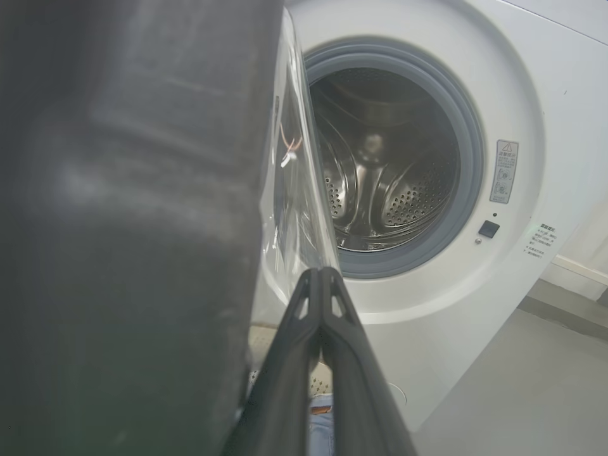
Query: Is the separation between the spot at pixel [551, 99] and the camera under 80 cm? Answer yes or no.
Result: yes
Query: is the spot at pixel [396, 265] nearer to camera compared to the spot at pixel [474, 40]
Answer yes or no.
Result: no
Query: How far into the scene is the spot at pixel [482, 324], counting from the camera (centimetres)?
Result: 45.5 cm or so.
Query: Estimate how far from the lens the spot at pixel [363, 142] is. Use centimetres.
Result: It's roughly 69.6 cm from the lens.
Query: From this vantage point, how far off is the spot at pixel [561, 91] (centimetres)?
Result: Depth: 31.3 cm.
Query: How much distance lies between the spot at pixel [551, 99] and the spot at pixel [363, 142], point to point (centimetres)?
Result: The distance is about 40.6 cm.
